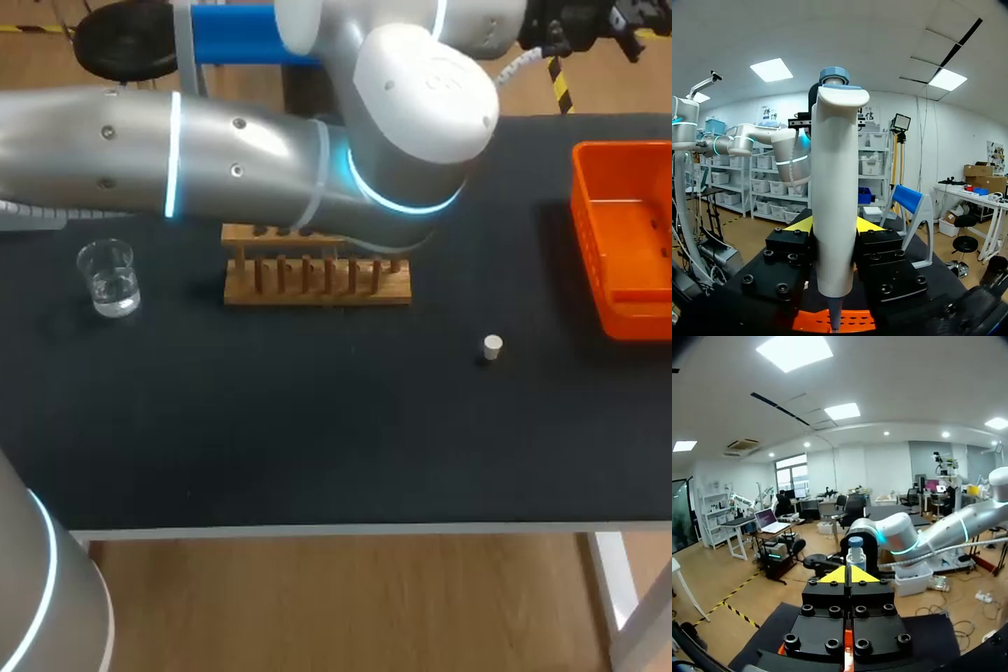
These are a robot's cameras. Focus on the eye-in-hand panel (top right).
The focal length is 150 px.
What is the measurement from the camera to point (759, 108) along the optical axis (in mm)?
2830

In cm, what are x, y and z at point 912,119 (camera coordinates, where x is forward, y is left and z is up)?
(263.9, -148.5, 97.9)

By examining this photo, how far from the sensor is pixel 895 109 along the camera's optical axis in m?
2.66

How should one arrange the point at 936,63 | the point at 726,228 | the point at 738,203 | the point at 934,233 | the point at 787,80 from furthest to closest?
the point at 738,203
the point at 787,80
the point at 934,233
the point at 726,228
the point at 936,63

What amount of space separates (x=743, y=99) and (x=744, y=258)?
138.36 inches

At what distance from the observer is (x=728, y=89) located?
217.7 cm

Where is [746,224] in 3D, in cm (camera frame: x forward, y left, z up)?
(201.0, 157.7, -98.7)

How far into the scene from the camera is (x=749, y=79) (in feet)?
6.67

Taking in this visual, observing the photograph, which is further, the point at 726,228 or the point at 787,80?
the point at 787,80

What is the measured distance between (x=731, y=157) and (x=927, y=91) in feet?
13.69

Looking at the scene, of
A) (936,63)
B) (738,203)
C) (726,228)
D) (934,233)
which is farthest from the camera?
(738,203)

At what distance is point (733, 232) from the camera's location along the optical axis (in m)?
1.64

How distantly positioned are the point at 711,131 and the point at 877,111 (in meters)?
3.78

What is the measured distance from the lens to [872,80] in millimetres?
2305

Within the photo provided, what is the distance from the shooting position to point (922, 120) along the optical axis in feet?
8.61

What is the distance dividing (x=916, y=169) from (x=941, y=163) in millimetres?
682

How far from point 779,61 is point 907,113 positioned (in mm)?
2544

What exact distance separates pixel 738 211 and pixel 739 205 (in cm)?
19.7

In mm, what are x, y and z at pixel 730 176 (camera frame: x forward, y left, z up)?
(2839, 2628, -215)

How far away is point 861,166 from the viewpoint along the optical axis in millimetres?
2186

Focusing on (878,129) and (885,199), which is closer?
(885,199)

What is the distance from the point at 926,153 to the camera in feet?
8.63

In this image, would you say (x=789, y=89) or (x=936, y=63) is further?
(x=789, y=89)
